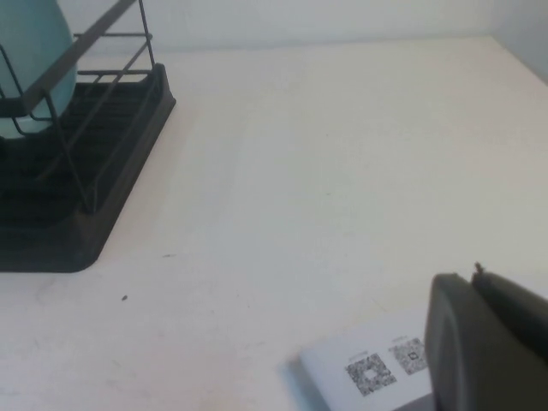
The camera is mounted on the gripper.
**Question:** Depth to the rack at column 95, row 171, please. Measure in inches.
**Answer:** 15.3in

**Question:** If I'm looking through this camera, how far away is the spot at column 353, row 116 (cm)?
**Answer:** 54.2cm

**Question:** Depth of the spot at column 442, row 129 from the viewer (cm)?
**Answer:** 50.6cm

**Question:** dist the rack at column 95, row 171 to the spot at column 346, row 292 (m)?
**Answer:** 0.205m

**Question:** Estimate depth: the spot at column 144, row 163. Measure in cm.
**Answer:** 48.3cm

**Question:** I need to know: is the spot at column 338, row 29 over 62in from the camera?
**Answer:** no

